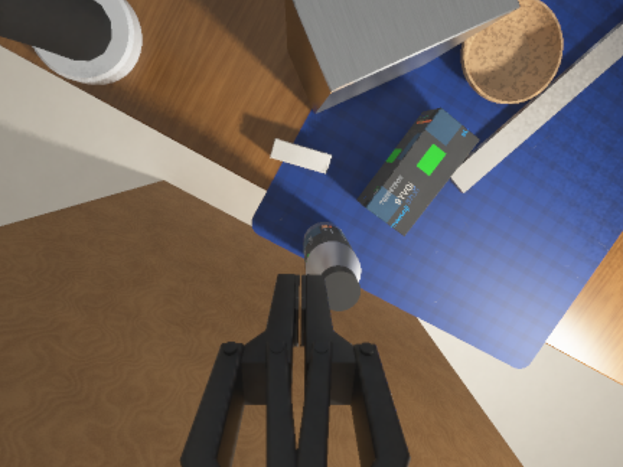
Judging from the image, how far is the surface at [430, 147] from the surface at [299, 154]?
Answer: 12 centimetres.
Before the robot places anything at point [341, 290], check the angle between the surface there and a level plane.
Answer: 0°.
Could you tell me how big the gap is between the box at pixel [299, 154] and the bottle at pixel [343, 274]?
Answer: 5 centimetres.
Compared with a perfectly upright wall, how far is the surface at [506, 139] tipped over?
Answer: 89°.
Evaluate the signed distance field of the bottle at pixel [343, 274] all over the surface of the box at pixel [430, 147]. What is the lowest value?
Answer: 3 centimetres.
